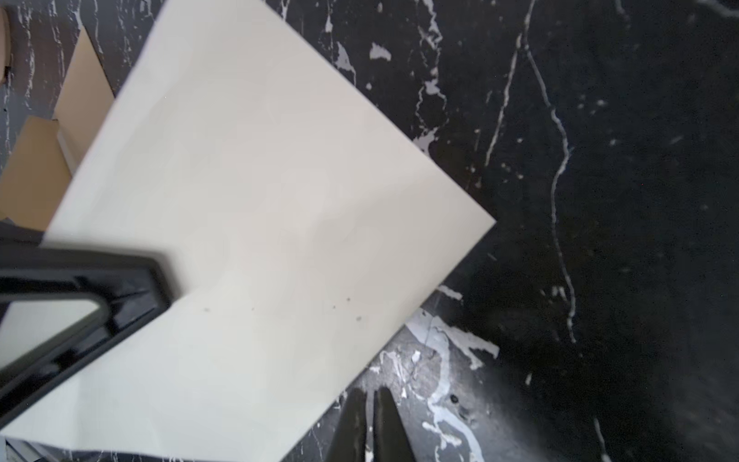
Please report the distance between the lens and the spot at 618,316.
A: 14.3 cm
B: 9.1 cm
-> B: 9.1 cm
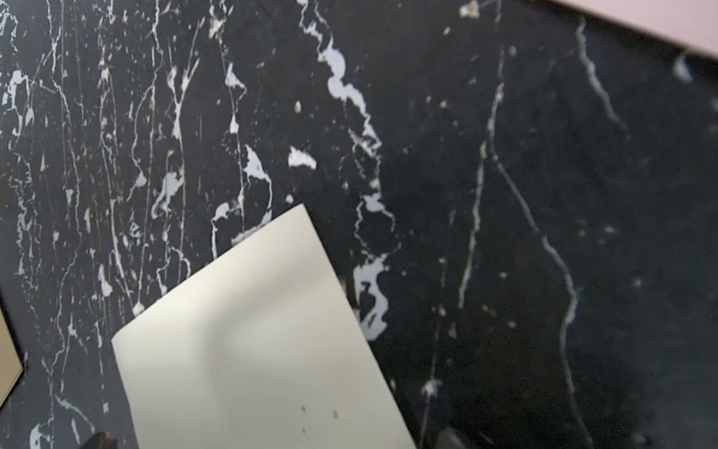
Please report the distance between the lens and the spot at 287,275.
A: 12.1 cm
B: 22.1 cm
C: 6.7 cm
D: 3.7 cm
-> A: 12.1 cm
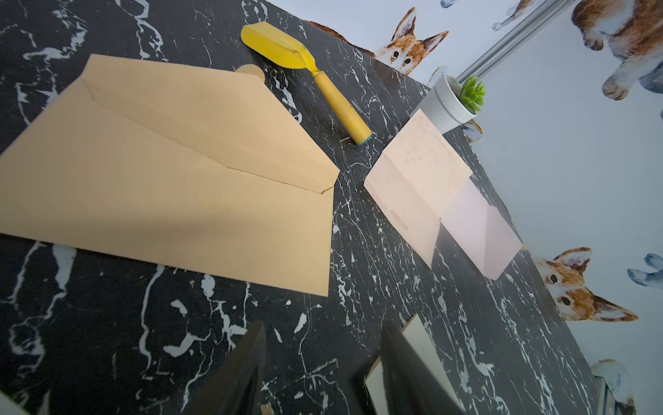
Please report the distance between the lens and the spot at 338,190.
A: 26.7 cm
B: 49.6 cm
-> A: 26.7 cm
